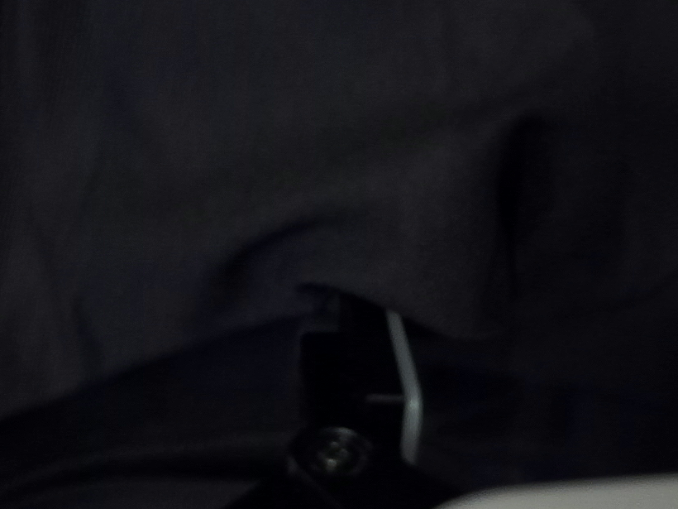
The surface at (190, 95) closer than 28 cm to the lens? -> Yep
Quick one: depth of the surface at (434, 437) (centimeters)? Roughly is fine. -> 21
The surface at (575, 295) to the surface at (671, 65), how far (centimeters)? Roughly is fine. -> 5
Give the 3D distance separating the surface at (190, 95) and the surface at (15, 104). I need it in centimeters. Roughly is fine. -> 4
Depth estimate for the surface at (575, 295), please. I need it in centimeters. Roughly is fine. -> 19
